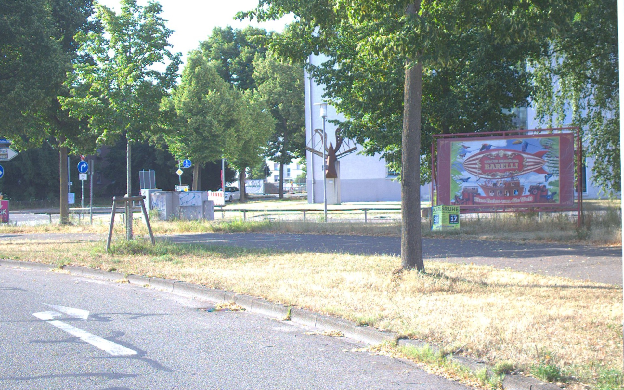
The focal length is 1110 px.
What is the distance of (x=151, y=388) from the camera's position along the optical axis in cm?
855

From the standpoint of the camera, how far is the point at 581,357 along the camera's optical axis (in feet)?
29.6

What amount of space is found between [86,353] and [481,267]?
31.8 ft

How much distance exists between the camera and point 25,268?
889 inches

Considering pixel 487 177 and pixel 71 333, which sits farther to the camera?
pixel 487 177

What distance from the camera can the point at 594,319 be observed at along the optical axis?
11.7 m

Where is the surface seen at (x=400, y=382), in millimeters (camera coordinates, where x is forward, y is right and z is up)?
(8780, 716, -1498)

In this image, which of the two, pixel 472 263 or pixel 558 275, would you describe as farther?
pixel 472 263

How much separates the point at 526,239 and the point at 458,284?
9.69 metres

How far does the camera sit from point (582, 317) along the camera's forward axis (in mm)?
11791

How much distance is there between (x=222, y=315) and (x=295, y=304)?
1.22m

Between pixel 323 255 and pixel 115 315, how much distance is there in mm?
9015

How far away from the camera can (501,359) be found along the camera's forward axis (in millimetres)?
8969

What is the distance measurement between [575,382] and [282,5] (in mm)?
10101

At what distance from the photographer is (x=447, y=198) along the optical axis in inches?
1070

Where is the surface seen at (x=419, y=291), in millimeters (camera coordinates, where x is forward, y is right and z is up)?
(14212, 1403, -1274)

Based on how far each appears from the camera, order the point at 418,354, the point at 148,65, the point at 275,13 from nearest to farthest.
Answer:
the point at 418,354 → the point at 275,13 → the point at 148,65

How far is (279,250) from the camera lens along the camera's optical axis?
2529cm

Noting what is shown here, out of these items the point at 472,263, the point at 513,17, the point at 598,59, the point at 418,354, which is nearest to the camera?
the point at 418,354

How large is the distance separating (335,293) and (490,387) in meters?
6.35

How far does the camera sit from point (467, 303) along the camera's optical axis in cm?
1351

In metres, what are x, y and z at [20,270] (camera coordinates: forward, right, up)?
(22.48, -5.84, -1.59)

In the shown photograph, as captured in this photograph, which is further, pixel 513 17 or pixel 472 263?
pixel 472 263
